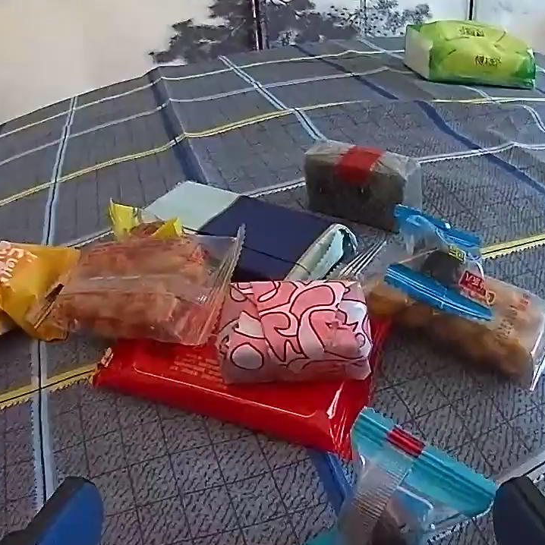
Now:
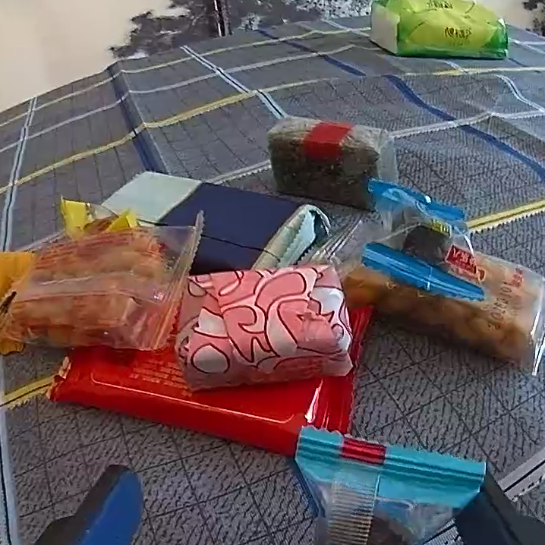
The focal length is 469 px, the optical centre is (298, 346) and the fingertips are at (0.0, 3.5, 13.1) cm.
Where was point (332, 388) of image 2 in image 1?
[352, 390]
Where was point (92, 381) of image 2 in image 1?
[134, 370]
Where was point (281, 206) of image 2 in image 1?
[314, 223]
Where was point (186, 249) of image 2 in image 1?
[227, 258]
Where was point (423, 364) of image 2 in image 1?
[433, 375]
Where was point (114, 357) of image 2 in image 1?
[156, 350]
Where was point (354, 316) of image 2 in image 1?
[375, 327]
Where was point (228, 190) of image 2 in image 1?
[265, 205]
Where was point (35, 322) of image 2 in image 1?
[82, 314]
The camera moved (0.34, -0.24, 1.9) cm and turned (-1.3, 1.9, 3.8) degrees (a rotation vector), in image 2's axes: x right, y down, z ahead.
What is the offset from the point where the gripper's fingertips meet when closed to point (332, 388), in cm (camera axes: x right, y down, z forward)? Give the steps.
Same point in image 1: (352, 390)
Lens distortion: too large to triangulate
Depth by eye ~ 14.1 cm
Right of the camera = (x - centre x) * depth / focal length = (332 - 298) * 14.1 / 469 = 1.0 cm
Down from the camera = (y - centre y) * depth / focal length = (388 - 346) * 14.1 / 469 = 1.3 cm
From the fingertips = (right, down, depth) - fingertips = (1.0, 1.3, 14.1) - (0.0, 3.5, 13.1) = (1.0, -2.2, 1.0) cm
Would the fingertips close on that exact spot? no
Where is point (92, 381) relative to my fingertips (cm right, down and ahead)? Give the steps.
Same point in image 1: (134, 370)
Lens distortion: too large to triangulate
Depth by eye ~ 15.1 cm
Right of the camera ~ -7.2 cm
Down from the camera ~ 1.2 cm
From the fingertips = (right, down, depth) - fingertips = (-7.2, 1.2, 15.1) - (0.0, 3.5, 13.1) = (-7.2, -2.3, 2.0) cm
Would the fingertips close on that exact spot? no
